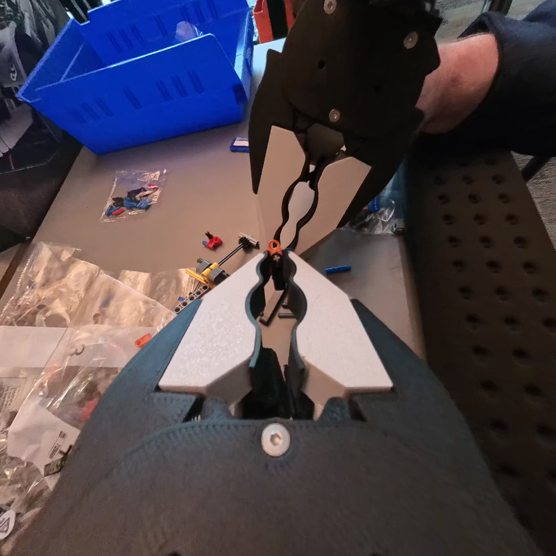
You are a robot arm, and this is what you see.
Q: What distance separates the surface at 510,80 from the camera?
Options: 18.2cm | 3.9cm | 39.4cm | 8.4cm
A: 18.2cm
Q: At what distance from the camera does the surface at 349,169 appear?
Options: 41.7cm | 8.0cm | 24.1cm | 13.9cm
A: 13.9cm
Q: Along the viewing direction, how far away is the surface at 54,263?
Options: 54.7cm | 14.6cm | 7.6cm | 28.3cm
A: 28.3cm
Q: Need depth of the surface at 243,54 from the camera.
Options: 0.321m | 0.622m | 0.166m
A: 0.321m
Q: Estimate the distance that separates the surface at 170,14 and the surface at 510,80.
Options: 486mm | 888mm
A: 486mm
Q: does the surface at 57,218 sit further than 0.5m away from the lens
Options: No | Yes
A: No
